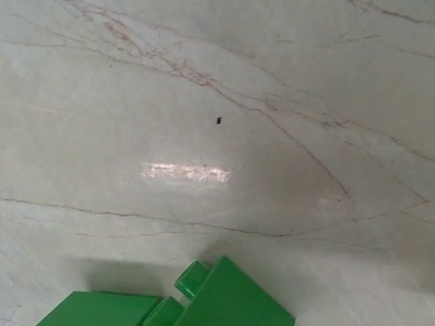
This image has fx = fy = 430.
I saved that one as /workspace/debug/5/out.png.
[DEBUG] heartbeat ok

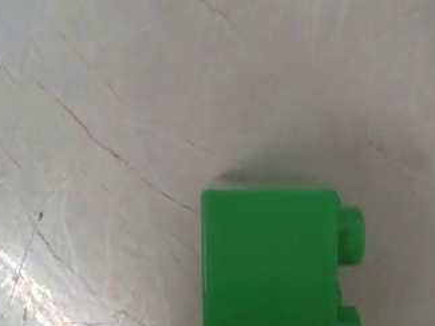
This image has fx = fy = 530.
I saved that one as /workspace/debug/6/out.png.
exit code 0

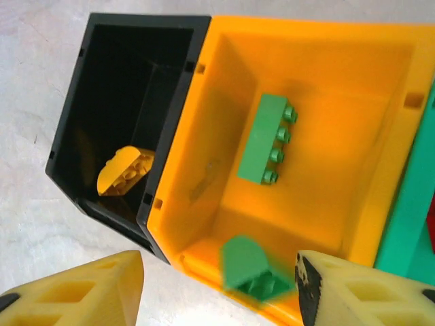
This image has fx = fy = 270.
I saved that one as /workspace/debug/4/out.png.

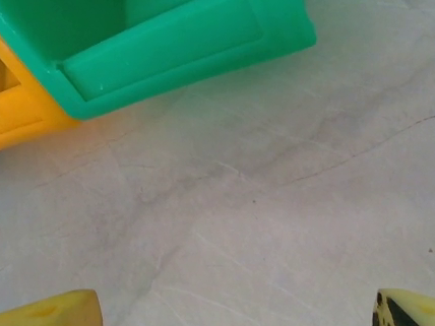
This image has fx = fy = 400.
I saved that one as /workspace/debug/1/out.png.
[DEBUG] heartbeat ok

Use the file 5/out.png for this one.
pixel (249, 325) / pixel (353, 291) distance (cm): 3
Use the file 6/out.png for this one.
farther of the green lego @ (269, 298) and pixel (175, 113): pixel (175, 113)
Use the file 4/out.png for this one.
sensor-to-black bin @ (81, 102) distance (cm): 23
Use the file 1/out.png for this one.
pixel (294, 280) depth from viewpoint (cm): 15
